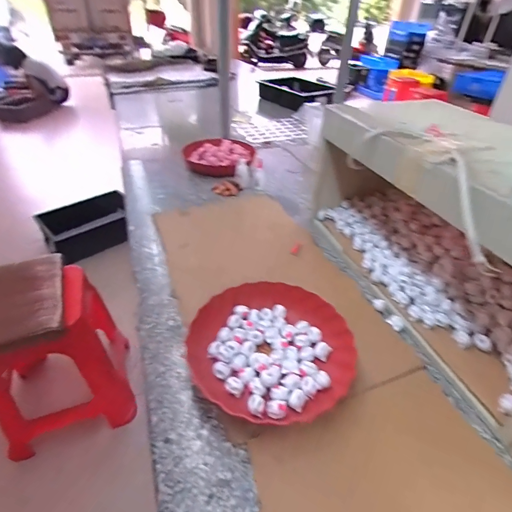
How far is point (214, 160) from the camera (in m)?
1.074
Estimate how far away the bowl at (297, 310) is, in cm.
51.1
